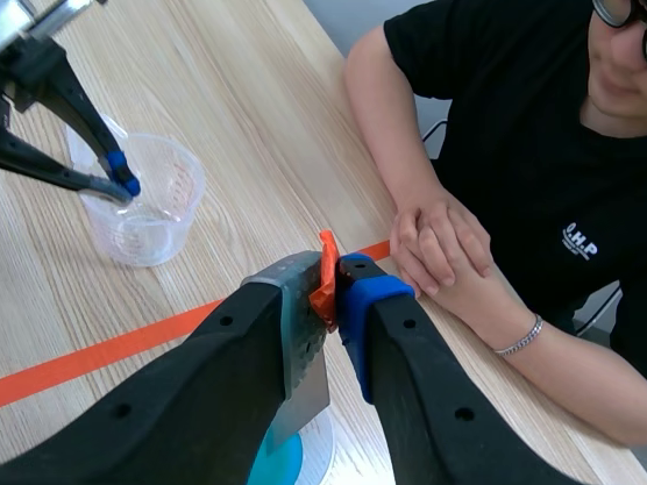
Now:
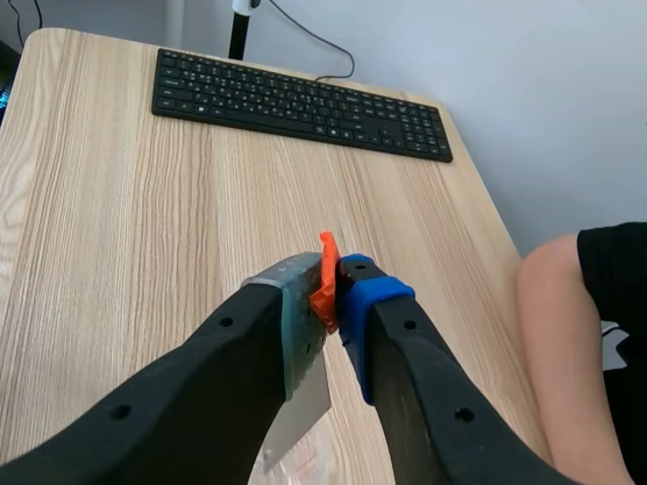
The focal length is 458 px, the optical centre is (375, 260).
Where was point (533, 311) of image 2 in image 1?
[358, 91]
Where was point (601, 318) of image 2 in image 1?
[411, 85]
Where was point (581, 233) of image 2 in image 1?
[385, 23]
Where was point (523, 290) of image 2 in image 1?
[348, 78]
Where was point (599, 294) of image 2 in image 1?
[406, 66]
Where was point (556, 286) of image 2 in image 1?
[372, 67]
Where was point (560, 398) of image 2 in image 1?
[386, 148]
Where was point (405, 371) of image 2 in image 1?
on the gripper
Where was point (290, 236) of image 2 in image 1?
[126, 53]
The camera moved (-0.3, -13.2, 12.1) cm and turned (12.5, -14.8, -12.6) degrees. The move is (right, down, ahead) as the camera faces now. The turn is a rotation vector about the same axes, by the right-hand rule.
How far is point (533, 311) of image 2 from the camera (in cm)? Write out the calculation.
In image 1: (358, 91)
Lens distortion: small
Without the rotation = (358, 91) rotated by (-12.5, 14.8, 12.6) degrees = (501, 207)
Shift in y = 207 - 311 = -104 px
Pixels from centre = 207 - 260 = -53 px
Depth = (focal length × move down - pixels from centre × move ahead) / shift = (458 × (-13.2) - (-53) × 12.1) / (-104) = (-6045.6 - (-641.3)) / (-104) = -5404.3 / (-104) = 52.0 cm
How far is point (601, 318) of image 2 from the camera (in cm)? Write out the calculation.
In image 1: (411, 85)
Lens distortion: small
Without the rotation = (411, 85) rotated by (-12.5, 14.8, 12.6) degrees = (557, 210)
Shift in y = 210 - 318 = -108 px
Pixels from centre = 210 - 260 = -50 px
Depth = (focal length × move down - pixels from centre × move ahead) / shift = (458 × (-13.2) - (-50) × 12.1) / (-108) = (-6045.6 - (-605)) / (-108) = -5440.6 / (-108) = 50.4 cm
